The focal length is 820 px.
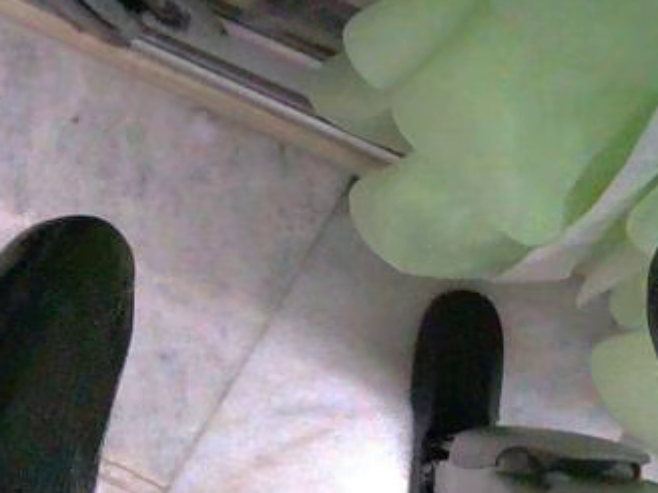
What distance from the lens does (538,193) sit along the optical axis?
0.301 metres

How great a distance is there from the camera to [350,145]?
0.580 m

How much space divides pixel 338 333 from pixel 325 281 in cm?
4.5

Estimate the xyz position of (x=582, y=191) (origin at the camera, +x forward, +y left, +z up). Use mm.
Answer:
(287, -89, 20)

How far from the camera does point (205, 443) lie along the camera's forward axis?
0.690 m

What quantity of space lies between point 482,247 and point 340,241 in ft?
0.948

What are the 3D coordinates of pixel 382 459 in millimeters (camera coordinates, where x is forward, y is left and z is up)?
(679, -44, -175)

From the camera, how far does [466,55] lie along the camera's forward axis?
10.82 inches

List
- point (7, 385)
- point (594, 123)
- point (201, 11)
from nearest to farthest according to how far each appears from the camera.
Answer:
1. point (7, 385)
2. point (594, 123)
3. point (201, 11)

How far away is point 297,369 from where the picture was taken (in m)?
0.679

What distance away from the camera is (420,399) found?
2.130ft

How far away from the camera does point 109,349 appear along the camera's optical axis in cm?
9.5

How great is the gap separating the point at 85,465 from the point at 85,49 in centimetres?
60.4

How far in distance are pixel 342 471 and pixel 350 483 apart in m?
0.012

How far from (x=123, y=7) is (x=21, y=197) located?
22.3 cm

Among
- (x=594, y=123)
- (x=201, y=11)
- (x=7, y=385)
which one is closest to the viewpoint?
(x=7, y=385)

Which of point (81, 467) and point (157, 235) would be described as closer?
point (81, 467)

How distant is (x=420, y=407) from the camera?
64.8cm

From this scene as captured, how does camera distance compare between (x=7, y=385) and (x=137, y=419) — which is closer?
(x=7, y=385)

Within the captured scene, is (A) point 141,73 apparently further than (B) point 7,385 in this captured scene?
Yes

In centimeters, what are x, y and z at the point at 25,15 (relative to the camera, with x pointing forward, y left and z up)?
(66.6, 25.0, 19.0)

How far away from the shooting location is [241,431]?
688 millimetres

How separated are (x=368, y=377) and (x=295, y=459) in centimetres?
9.3
